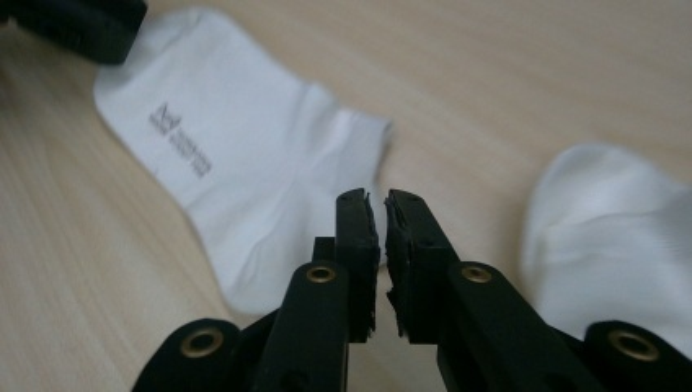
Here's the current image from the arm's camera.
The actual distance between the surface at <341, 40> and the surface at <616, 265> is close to 158 mm.
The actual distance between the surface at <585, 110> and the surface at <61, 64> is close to 269 mm.
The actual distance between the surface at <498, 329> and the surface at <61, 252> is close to 163 mm.
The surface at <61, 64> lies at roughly 194 mm from the camera.
